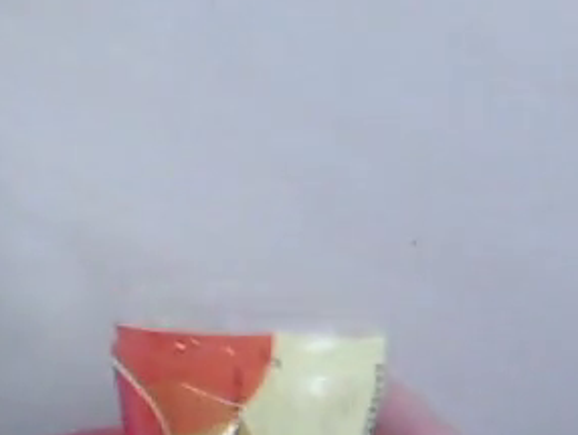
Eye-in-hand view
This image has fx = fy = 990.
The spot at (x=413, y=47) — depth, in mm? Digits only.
364
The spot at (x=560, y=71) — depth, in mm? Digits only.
371
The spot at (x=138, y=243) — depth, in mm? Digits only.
338
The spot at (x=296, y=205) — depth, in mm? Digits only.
349
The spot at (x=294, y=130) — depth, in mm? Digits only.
352
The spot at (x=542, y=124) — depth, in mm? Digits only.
367
